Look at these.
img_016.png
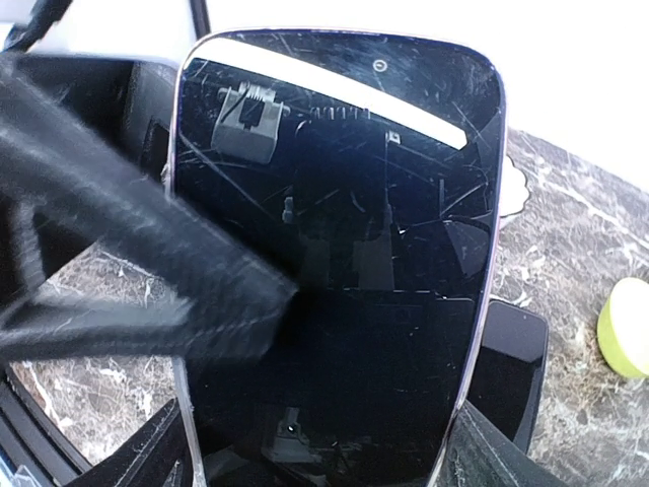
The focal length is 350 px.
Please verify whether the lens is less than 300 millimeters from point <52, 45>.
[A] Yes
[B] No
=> [B] No
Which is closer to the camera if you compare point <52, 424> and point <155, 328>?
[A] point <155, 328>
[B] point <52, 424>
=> [A] point <155, 328>
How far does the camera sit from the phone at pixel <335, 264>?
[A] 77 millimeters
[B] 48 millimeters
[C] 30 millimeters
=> [A] 77 millimeters
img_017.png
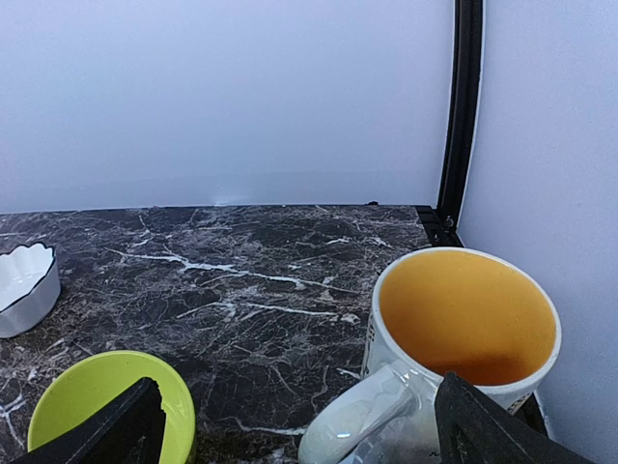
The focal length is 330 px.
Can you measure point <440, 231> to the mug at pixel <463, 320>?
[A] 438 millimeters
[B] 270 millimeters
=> [B] 270 millimeters
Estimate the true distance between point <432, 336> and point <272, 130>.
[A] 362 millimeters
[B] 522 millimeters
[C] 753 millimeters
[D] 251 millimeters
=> [A] 362 millimeters
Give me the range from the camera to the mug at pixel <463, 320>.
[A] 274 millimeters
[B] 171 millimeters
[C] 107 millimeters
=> [B] 171 millimeters
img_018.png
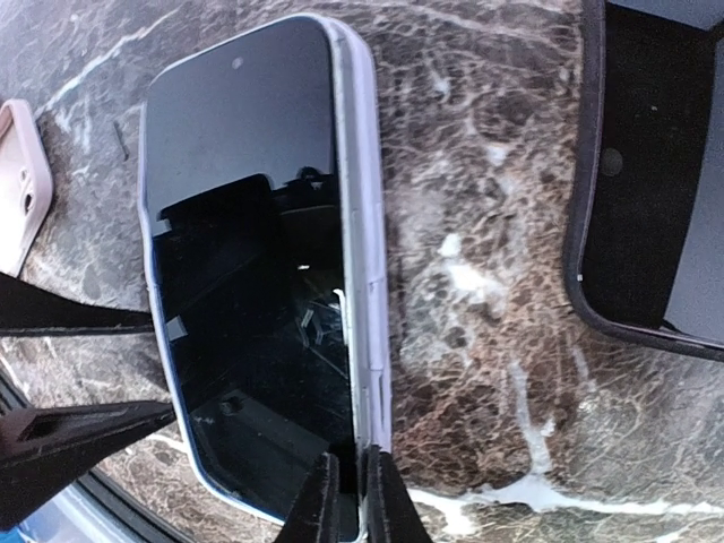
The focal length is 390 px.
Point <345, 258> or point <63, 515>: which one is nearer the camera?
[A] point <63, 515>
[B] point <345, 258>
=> [B] point <345, 258>
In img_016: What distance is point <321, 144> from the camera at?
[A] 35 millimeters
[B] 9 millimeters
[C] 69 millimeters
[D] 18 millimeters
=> [C] 69 millimeters
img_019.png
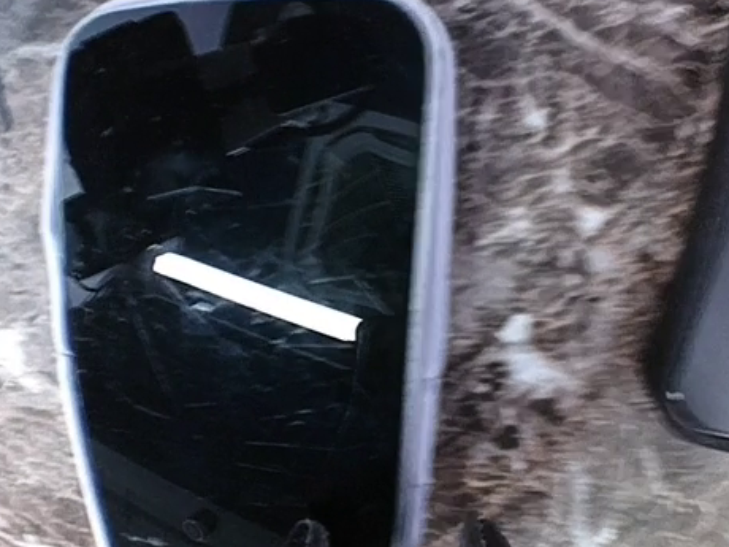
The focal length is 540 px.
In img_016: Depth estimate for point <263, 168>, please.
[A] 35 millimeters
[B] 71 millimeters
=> [B] 71 millimeters
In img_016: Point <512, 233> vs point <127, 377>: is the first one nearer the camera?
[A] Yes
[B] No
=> [B] No
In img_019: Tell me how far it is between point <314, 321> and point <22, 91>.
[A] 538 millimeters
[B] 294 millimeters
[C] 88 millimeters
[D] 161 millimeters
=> [C] 88 millimeters
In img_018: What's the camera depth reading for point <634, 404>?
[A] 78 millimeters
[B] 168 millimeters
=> [A] 78 millimeters
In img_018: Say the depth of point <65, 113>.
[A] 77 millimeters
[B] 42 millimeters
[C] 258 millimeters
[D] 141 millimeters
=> [D] 141 millimeters
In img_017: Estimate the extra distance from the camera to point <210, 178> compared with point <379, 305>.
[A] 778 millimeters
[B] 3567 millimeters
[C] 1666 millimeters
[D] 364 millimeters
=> [D] 364 millimeters
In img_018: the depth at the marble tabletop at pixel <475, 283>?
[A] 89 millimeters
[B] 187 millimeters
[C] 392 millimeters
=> [A] 89 millimeters
